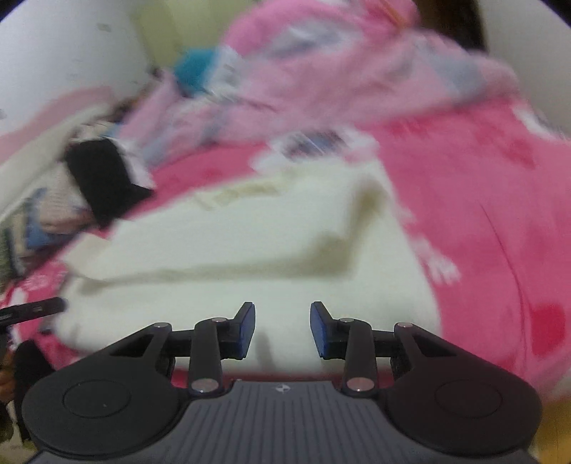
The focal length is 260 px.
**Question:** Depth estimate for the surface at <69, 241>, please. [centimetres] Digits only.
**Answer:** 59.7

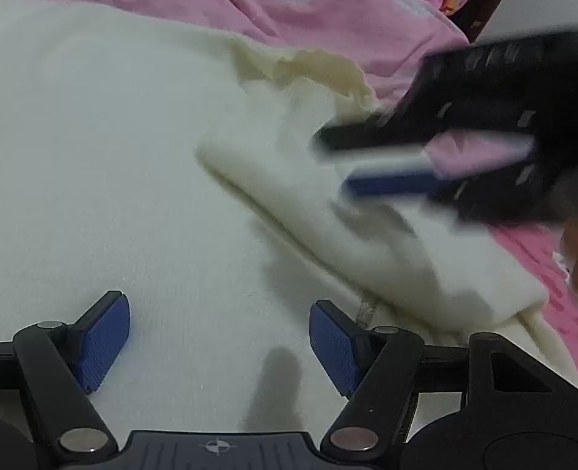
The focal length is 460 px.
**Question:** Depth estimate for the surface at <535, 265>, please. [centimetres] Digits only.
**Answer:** 59.4

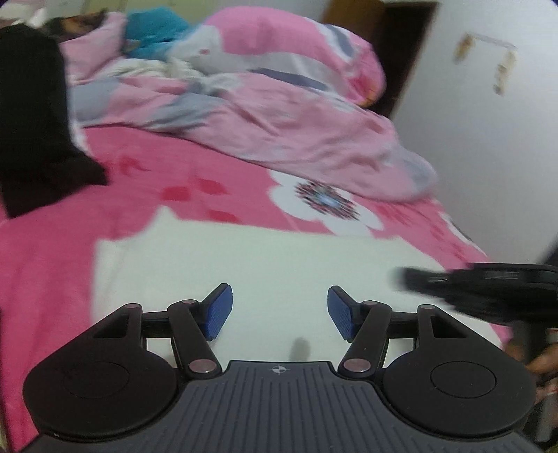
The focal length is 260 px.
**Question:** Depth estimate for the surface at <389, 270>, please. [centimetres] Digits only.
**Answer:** 30.8

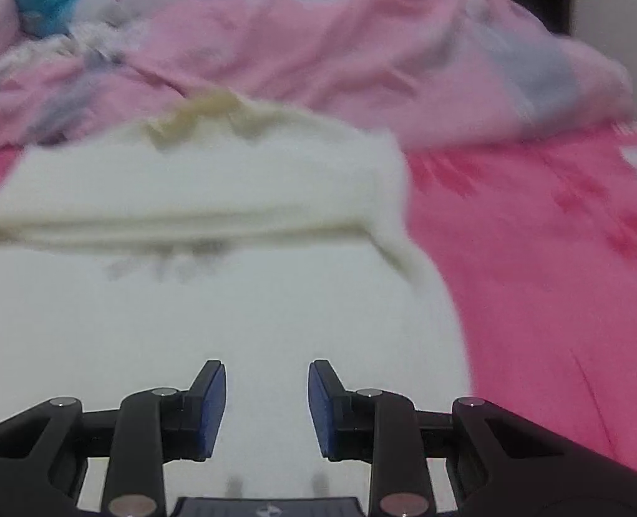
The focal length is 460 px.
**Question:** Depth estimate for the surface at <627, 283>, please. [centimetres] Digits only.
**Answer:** 32.8

